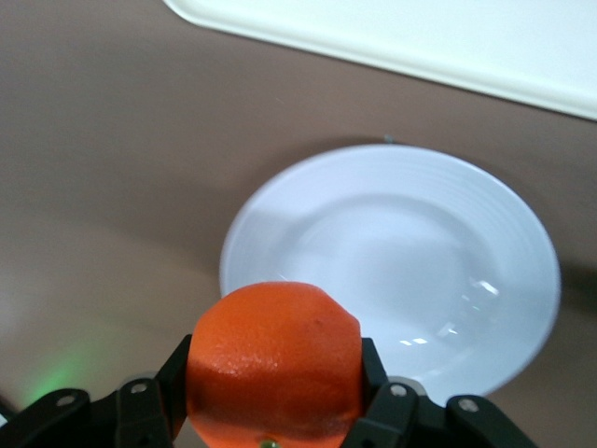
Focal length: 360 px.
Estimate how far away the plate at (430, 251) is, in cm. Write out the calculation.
True span: about 20.5 cm
Opposite edges: (263, 186), (550, 331)
Span in the image = sqrt((550 - 263)^2 + (331 - 186)^2) = 322 px
Distance from the camera = focal length * true span / span in the image = 360 * 20.5 / 322 = 22.9 cm
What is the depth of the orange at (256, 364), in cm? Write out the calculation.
True span: about 5.9 cm
Opposite edges: (187, 364), (360, 364)
Span in the image = 360 - 187 = 173 px
Distance from the camera = focal length * true span / span in the image = 360 * 5.9 / 173 = 12.3 cm
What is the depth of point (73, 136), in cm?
26.7
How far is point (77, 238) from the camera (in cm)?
31.1
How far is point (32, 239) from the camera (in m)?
0.32
